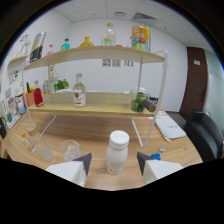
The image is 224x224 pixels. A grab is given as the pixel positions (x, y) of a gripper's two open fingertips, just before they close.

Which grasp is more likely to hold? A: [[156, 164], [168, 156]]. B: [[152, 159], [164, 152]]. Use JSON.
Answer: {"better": "B", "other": "slips"}

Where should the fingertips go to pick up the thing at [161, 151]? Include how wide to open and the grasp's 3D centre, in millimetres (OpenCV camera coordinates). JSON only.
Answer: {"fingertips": [[153, 151], [163, 157]], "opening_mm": 42, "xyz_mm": [136, 124, 209]}

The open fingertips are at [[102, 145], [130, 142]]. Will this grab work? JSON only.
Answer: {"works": true}

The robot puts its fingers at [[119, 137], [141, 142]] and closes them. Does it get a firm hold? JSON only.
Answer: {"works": false, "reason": "slips"}

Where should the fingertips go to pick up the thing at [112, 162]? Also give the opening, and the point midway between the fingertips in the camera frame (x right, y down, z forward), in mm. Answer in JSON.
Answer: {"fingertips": [[104, 145], [131, 149]], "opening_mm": 60, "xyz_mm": [13, 74, 174]}

